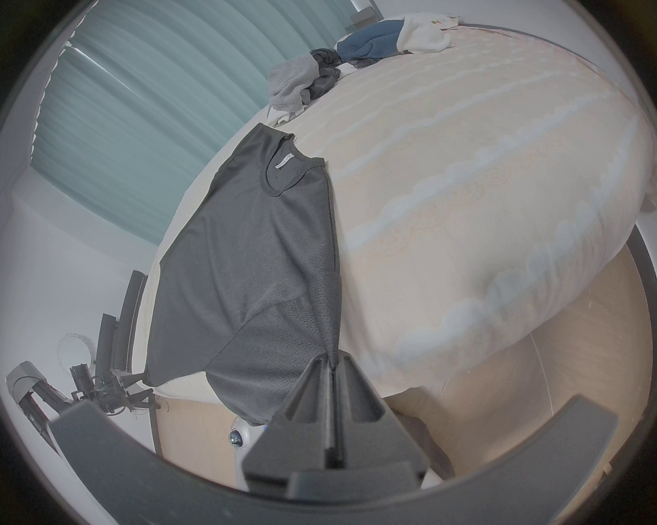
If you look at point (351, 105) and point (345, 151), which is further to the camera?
point (351, 105)

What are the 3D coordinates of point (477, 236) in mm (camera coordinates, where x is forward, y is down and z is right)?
(80, -15, 83)

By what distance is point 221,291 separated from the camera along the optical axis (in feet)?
0.623

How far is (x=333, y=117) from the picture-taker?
233mm

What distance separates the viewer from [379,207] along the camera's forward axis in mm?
121

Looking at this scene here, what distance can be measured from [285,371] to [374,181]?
0.159 m

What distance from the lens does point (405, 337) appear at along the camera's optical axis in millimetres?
86

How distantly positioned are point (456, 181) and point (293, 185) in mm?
156

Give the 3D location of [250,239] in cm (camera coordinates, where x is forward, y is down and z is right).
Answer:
(19.7, -2.7, -9.1)

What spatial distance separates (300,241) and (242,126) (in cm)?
169.5

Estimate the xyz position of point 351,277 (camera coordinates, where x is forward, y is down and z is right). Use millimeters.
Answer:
(112, 9, 15)

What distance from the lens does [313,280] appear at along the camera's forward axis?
121mm

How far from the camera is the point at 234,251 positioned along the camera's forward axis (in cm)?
20.7

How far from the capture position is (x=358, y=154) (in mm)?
160

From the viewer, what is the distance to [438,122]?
4.82 inches

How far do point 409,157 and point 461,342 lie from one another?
5.38 inches

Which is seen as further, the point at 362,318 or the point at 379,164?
the point at 379,164

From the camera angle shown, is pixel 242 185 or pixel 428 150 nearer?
pixel 428 150

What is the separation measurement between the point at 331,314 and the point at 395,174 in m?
0.114

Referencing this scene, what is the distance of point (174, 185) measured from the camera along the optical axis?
4.703 ft

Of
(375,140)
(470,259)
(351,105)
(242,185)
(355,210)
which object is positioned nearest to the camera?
(470,259)

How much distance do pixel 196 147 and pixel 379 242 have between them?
1.958 metres

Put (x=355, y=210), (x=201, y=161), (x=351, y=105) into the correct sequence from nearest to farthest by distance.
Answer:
(x=355, y=210) → (x=351, y=105) → (x=201, y=161)
